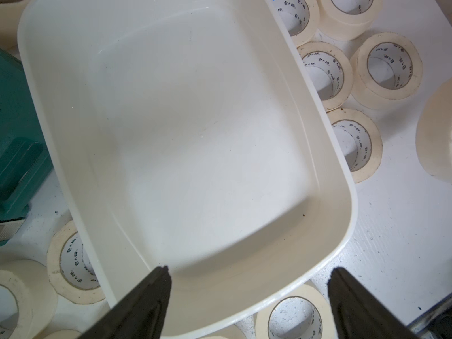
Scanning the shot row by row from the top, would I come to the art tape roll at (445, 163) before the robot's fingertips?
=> yes
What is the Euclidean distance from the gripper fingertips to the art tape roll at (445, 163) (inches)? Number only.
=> 9.7
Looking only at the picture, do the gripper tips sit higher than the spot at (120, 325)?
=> yes
